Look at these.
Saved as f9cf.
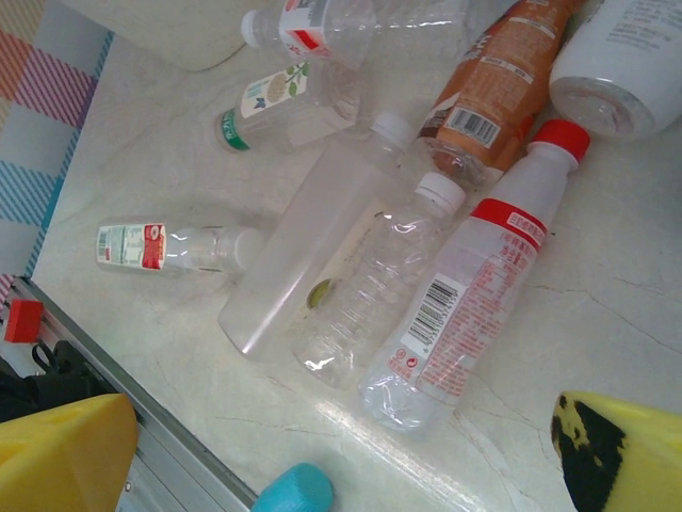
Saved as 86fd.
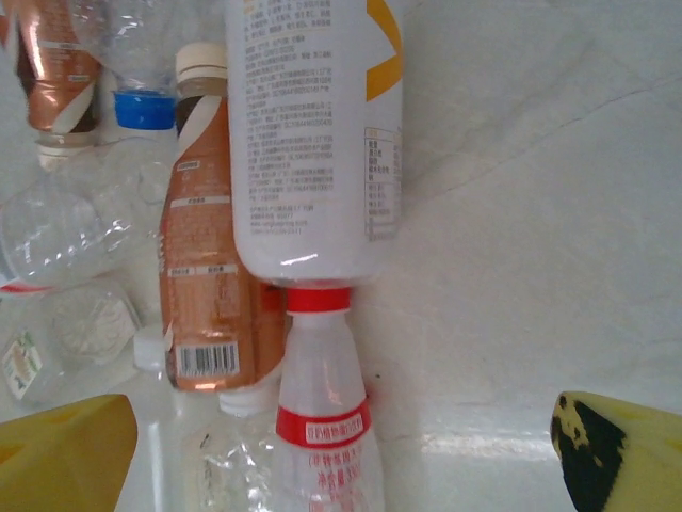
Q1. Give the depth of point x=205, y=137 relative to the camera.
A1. Roughly 0.191 m from the viewpoint.

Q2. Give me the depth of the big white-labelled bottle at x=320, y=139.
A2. 0.136 m.

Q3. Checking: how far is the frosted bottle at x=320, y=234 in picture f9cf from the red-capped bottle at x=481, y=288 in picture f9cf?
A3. Close to 0.115 m.

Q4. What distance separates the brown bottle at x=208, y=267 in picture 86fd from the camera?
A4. Maybe 0.182 m.

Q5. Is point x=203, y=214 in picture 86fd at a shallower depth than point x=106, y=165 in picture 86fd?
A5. yes

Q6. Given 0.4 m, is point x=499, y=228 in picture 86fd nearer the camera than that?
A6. yes

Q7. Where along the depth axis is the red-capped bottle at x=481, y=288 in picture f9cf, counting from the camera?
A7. Its depth is about 0.226 m.

